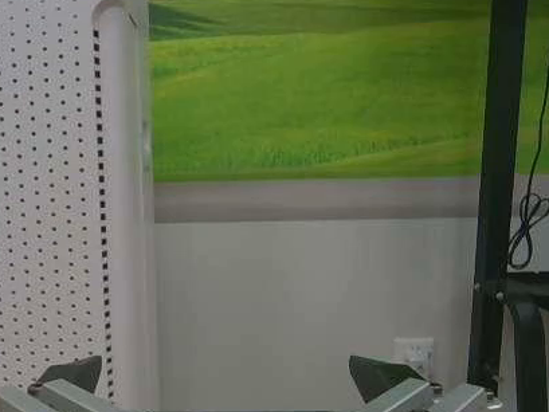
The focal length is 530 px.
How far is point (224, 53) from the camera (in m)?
1.040
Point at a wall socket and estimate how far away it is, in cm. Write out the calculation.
Position in the image: (414, 352)
Edges: (393, 358), (432, 358)
Apparent span = 432 - 393 = 39 px
Real span ~ 7.9 cm
Depth = focal length * real span / apparent span = 530 * 7.9 / 39 = 107.4 cm
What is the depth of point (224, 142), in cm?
106.8
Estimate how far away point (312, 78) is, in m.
1.040
